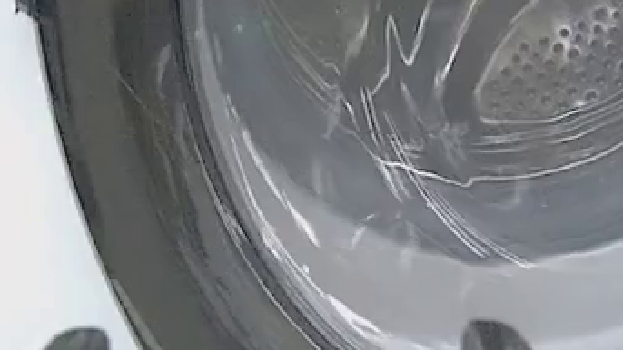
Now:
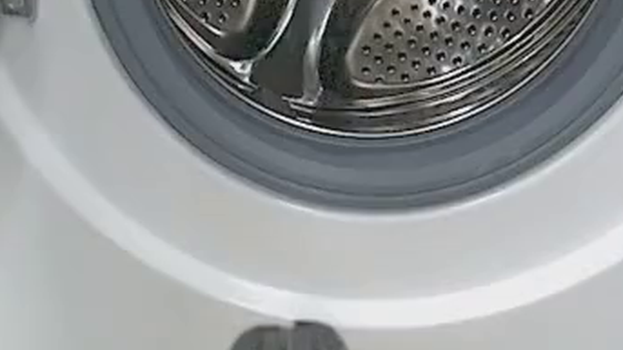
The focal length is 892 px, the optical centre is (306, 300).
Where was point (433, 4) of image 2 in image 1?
[564, 37]
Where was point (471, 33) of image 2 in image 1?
[606, 67]
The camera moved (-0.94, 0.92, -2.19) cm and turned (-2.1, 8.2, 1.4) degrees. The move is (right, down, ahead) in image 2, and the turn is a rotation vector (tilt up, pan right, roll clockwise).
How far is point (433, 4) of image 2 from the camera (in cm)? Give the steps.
Same point in image 1: (564, 37)
Lens distortion: small
Without the rotation = (564, 37) rotated by (2.1, -8.2, -1.4) degrees = (426, 5)
Disparity in x = 426 − 433 = -7 px, too small to triangulate
Estimated depth ≈ 85.3 cm
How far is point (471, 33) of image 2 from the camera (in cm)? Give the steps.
Same point in image 1: (606, 67)
Lens distortion: small
Without the rotation = (606, 67) rotated by (2.1, -8.2, -1.4) degrees = (466, 35)
Disparity in x = 466 − 471 = -5 px, too small to triangulate
Estimated depth ≈ 86.1 cm
